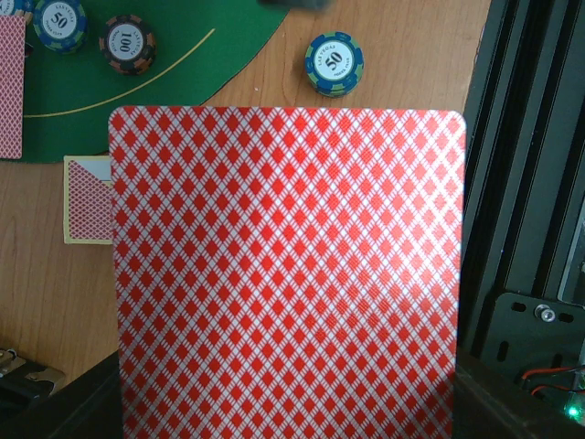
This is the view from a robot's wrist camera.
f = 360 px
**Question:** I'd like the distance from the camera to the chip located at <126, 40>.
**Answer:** 25.8 cm.

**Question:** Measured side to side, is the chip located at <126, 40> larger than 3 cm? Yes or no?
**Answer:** Yes.

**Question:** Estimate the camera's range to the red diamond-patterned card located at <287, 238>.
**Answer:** 6.5 cm.

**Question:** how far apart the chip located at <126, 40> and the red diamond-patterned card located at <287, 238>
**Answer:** 26.4 cm.

